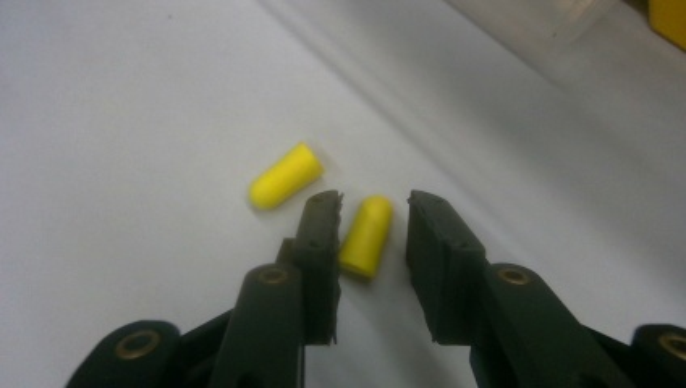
Hey, how wide's the yellow earplug near (x=296, y=170)? Round it.
Answer:
~1 centimetre.
